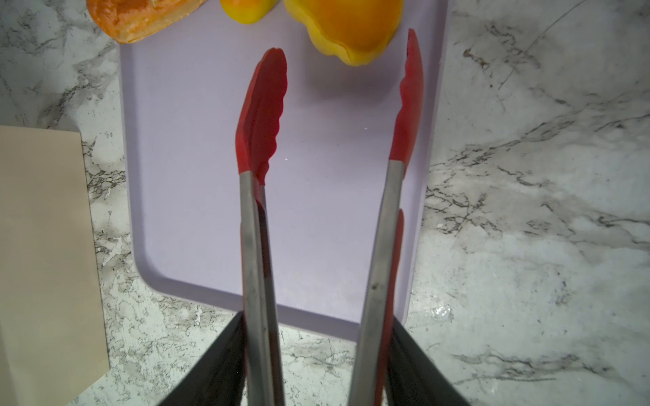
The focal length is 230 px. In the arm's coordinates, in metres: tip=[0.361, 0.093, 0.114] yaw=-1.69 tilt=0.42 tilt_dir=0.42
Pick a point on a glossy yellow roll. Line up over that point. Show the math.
Glossy yellow roll: at (352, 28)
Spot straight below the gripper: (344, 249)
Error right in the image ≈ 0.008 m
Error up in the image ≈ 0.135 m
Image right, in the arm's axes = (cos(yaw), sin(yaw)) = (cos(-1.69), sin(-1.69)) = (-0.119, -0.993)
Image up, in the arm's axes = (-sin(yaw), cos(yaw)) = (0.993, -0.119)
Move = error right × image right + error up × image up = 0.008 × (-0.119, -0.993) + 0.135 × (0.993, -0.119) = (0.133, -0.024) m
New position = tip + move = (0.361, 0.093) + (0.133, -0.024) = (0.494, 0.069) m
Length of the move = √(0.133² + (-0.024)²) = 0.135 m
Lined up to begin with (within 0.02 m)? 0.135 ≥ 0.02, so no
